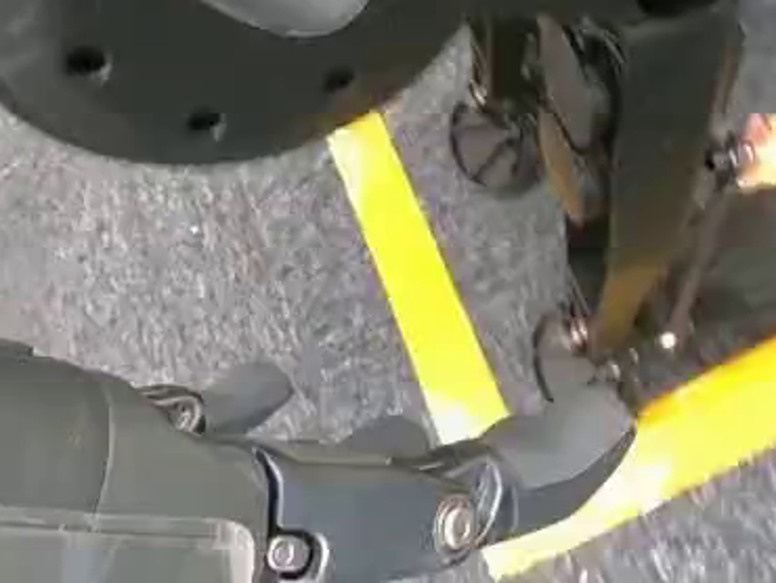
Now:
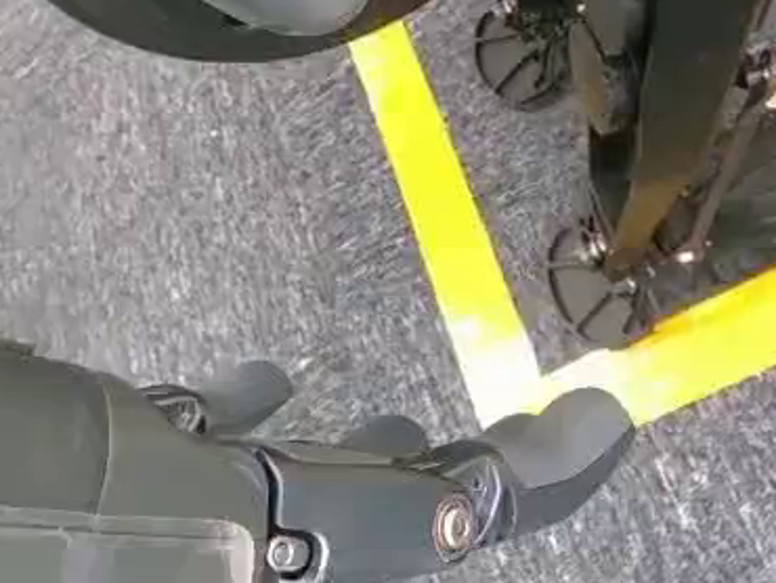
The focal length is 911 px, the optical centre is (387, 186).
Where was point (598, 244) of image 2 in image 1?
[580, 329]
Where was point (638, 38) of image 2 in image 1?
[605, 127]
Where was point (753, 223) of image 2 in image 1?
[734, 303]
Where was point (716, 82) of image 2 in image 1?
[683, 166]
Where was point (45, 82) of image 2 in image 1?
[25, 183]
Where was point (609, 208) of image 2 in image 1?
[588, 293]
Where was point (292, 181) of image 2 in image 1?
[274, 275]
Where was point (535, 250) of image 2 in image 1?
[519, 337]
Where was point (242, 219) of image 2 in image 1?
[224, 315]
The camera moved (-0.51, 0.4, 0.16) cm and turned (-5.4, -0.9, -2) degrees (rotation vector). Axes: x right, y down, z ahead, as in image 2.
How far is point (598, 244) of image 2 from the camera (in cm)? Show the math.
Same point in image 1: (580, 329)
Lens distortion: small
Corrected for the turn = (580, 329) rotated by (5.4, 0.9, 2) degrees = (589, 249)
Shift in x = 589 - 598 = -9 px, too small to triangulate
Depth by eye ~ 53.1 cm
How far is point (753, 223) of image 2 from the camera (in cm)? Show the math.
Same point in image 1: (734, 303)
Lens distortion: small
Corrected for the turn = (734, 303) rotated by (5.4, 0.9, 2) degrees = (745, 229)
Shift in x = 745 - 753 = -8 px, too small to triangulate
Depth by eye ~ 53.0 cm
